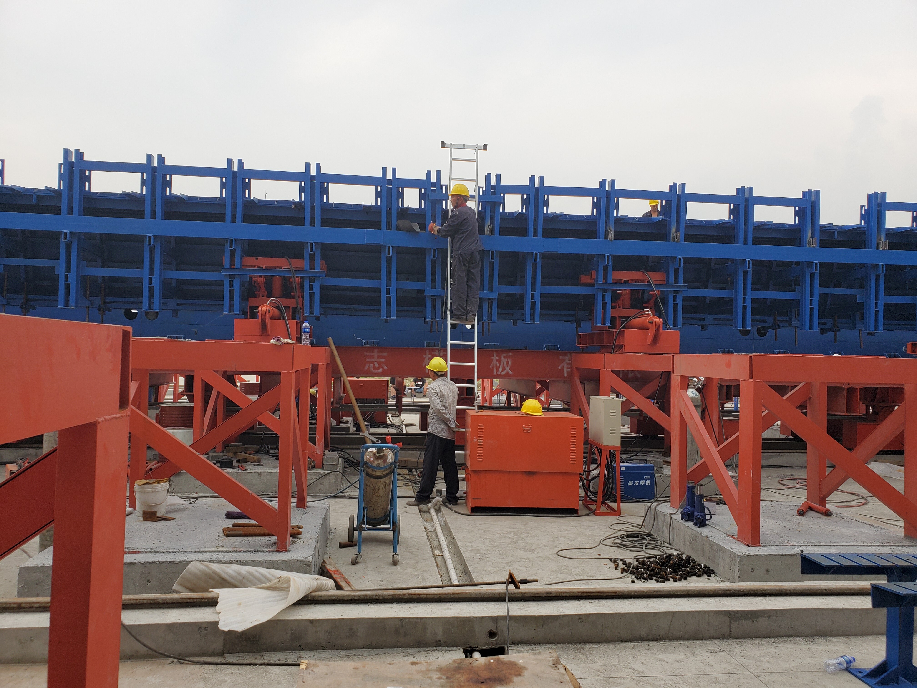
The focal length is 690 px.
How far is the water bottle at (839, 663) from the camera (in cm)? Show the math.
Endpoints: (824, 668), (855, 659)
Physical span ≈ 17.6 cm
Apparent span = √((855 - 824)² + (668 - 659)²) = 32 px
Depth = focal length · physical span / apparent span = 690 · 17.6 / 32 = 379.5 cm
